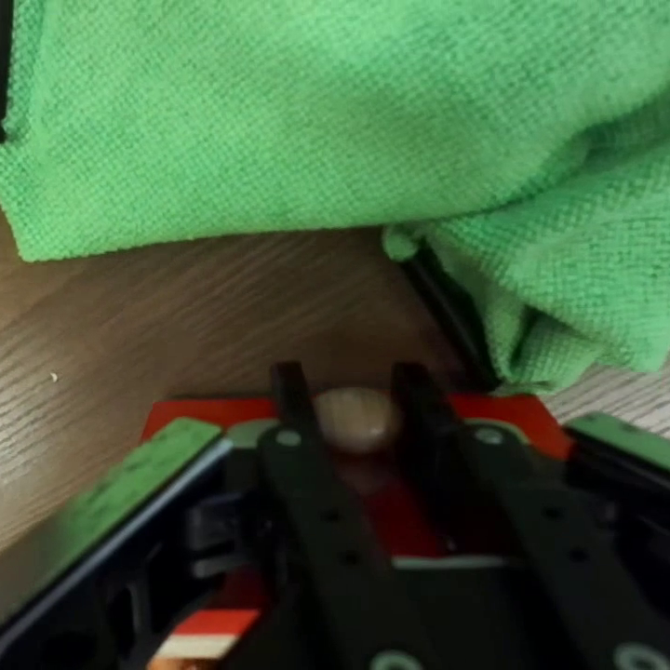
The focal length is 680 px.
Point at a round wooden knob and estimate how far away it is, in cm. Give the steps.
Pixel: (359, 417)
Edge pixels: (352, 387), (368, 452)
Apparent span = sqrt((368 - 352)^2 + (452 - 387)^2) = 67 px
Real span: about 1.6 cm
Distance = focal length * real span / apparent span = 680 * 1.6 / 67 = 16.2 cm
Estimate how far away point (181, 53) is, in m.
0.162
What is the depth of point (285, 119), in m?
0.162
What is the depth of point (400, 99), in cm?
15.0
